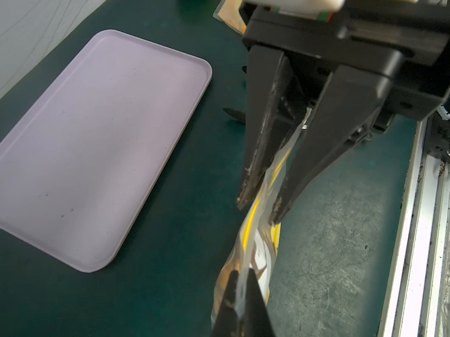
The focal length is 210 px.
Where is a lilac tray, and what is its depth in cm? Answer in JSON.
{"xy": [62, 183], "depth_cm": 32.7}
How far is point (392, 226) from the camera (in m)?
0.31
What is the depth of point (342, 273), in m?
0.28
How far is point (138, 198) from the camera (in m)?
0.32
